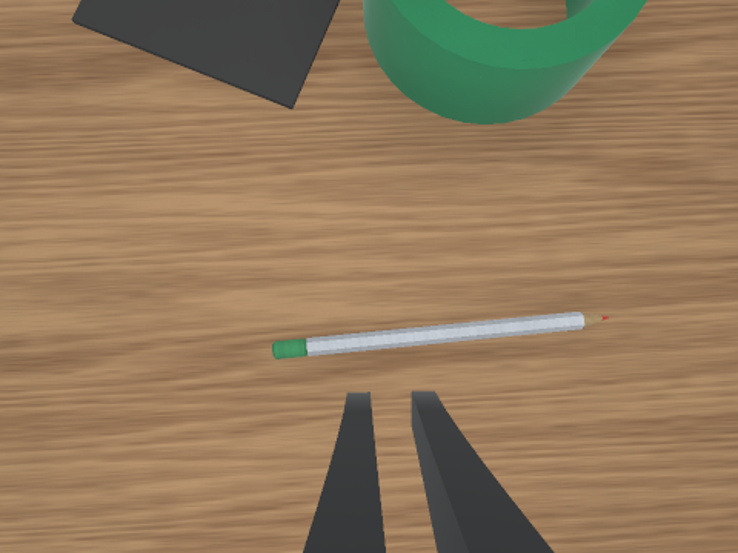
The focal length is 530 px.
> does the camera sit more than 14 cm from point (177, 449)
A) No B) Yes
B
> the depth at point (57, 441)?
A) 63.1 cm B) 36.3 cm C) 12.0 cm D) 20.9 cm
D
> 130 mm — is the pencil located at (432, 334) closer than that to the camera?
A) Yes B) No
B
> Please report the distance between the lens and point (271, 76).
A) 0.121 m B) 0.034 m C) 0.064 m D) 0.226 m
D
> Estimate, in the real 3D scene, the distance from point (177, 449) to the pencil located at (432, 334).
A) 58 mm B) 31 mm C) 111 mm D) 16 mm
C
